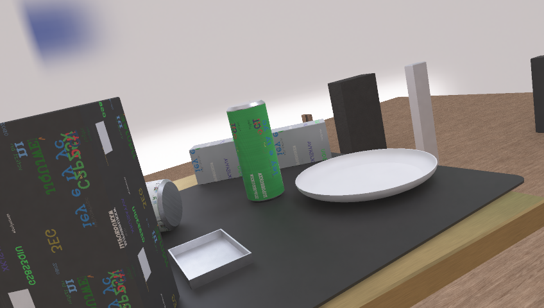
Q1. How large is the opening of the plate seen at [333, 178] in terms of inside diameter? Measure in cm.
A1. 17.9

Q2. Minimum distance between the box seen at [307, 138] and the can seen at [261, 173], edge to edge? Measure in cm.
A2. 10.5

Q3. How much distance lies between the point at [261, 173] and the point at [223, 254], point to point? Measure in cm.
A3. 14.6

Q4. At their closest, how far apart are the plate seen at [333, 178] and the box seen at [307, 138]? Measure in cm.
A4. 6.8

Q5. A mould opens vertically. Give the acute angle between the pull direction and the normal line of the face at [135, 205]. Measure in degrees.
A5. 90

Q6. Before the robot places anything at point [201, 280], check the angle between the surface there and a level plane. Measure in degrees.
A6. 90

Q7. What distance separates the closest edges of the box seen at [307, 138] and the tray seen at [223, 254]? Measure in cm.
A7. 24.4

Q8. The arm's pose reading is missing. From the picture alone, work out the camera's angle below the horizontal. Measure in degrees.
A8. 13

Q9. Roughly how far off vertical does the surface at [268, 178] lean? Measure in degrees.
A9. 0

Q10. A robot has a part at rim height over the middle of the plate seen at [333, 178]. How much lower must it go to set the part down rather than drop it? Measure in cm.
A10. 1.6

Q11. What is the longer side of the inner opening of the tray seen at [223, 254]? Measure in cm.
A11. 8.3

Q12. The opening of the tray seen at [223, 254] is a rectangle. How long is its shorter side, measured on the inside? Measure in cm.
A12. 6.0

